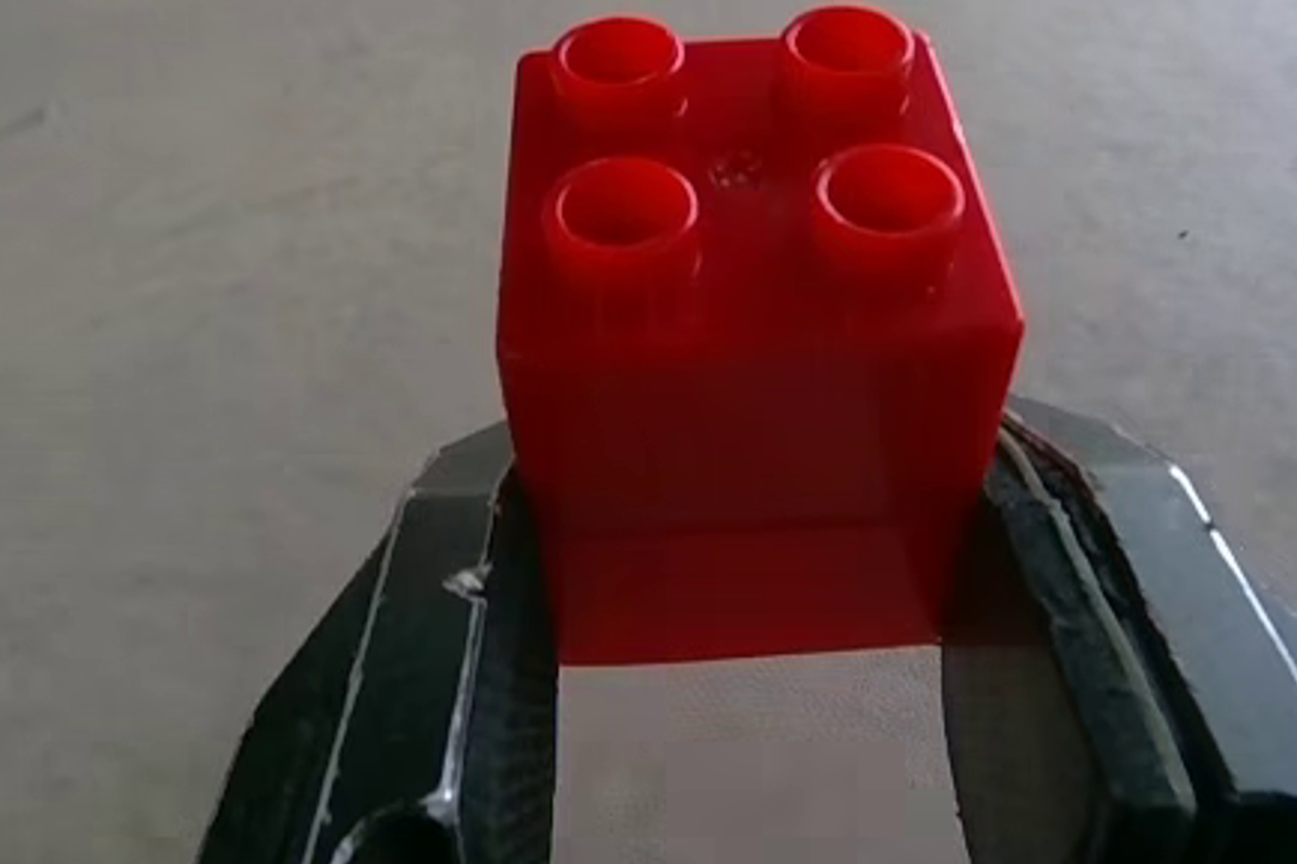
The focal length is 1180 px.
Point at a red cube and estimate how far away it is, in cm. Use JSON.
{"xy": [763, 324], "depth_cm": 7.3}
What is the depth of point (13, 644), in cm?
13.6
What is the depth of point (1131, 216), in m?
0.167
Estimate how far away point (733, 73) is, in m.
0.091
